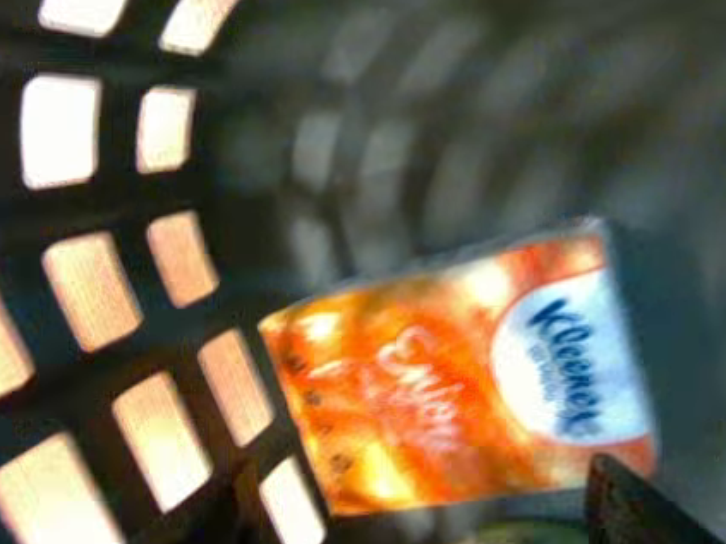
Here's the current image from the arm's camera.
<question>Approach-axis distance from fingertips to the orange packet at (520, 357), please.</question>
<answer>0.022 m ahead.</answer>
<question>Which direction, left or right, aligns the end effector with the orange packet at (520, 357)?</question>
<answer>From what I can see, right.</answer>
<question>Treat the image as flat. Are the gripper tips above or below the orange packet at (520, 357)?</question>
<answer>The gripper tips appear below the orange packet at (520, 357) in the image.</answer>
